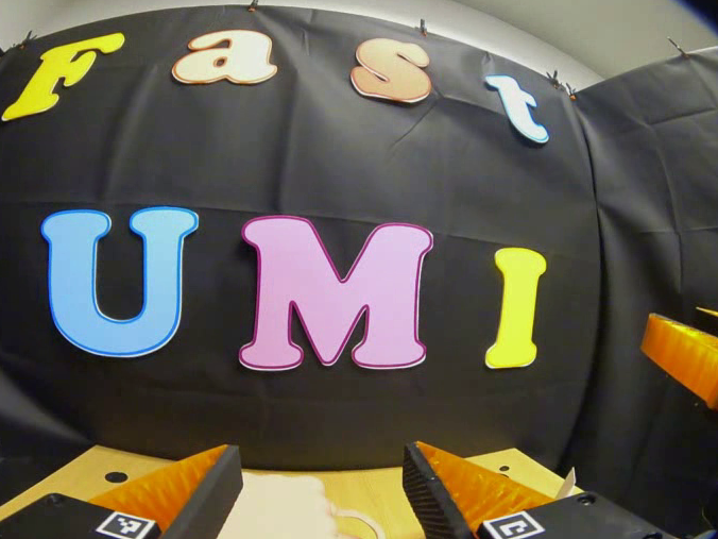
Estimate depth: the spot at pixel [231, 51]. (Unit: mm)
625 mm
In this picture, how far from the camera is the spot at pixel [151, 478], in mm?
83 mm
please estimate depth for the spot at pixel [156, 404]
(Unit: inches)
21.6 in
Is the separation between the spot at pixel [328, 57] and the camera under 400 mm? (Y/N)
N
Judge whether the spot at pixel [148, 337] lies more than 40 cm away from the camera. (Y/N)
Y
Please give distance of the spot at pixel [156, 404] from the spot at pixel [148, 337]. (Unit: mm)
176 mm
